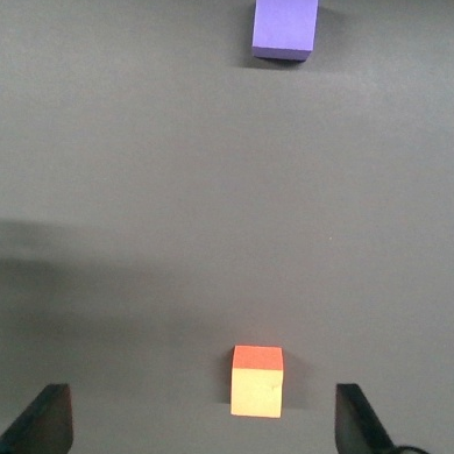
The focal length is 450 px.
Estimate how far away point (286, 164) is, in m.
0.529
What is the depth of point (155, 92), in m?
0.522
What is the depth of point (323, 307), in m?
0.563
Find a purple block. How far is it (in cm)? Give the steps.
Pixel: (286, 6)
Endpoints: (255, 19), (314, 24)
Apparent size = √((314 − 255)² + (24 − 19)²) = 59 px
Actual size ≈ 5.8 cm
Depth = focal length × actual size ÷ apparent size = 450 × 5.8 ÷ 59 = 44.2 cm
